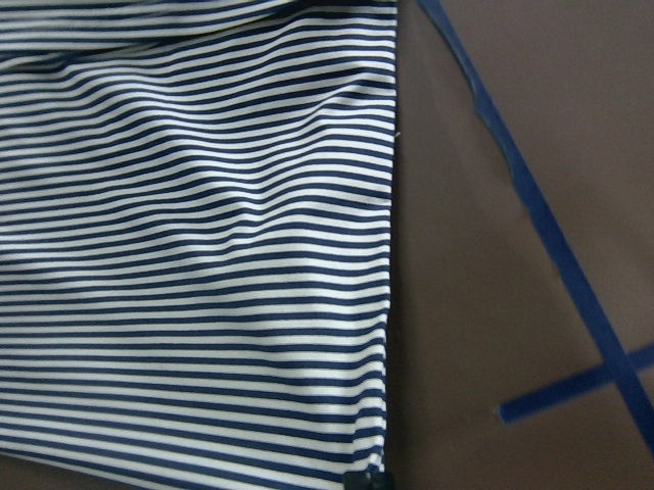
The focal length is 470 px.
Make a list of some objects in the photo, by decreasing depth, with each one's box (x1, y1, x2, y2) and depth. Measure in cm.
1. striped shirt: [0, 0, 396, 490], 25.8 cm
2. blue tape: [499, 343, 654, 424], 22.5 cm
3. blue tape: [418, 0, 654, 455], 22.0 cm

